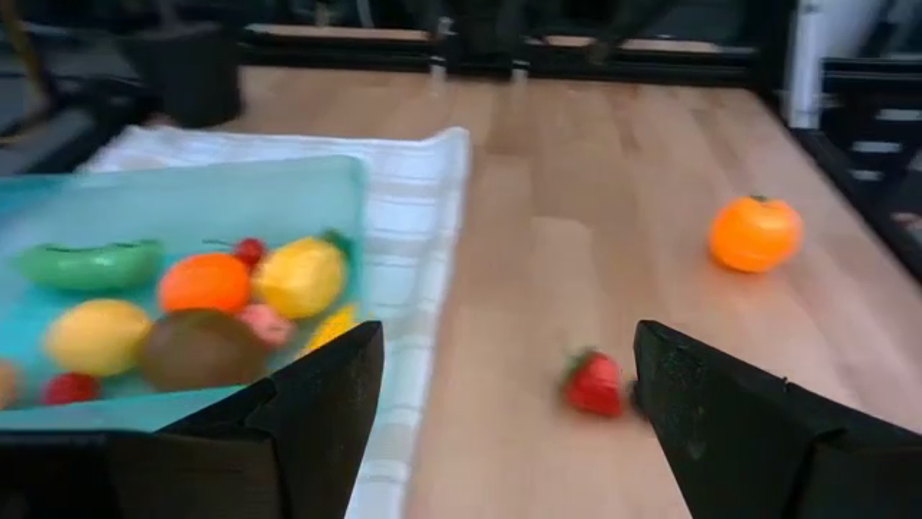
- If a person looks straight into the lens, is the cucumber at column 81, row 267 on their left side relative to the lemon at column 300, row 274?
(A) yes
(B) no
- B
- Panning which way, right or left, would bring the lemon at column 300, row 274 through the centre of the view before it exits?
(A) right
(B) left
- B
